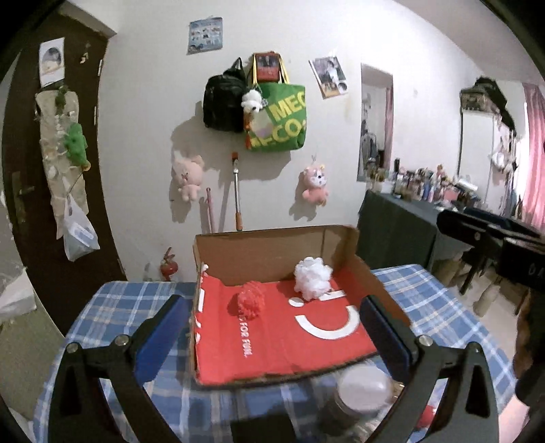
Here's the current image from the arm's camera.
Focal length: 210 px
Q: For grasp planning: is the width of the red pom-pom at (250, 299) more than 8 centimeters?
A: no
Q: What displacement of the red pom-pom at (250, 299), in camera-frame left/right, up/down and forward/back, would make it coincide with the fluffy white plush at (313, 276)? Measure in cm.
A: right 12.4 centimeters, then up 3.6 centimeters, then forward 4.1 centimeters
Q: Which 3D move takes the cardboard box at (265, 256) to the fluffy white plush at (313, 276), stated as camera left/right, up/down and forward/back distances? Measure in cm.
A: right 9.8 centimeters, then down 3.8 centimeters, then back 4.2 centimeters
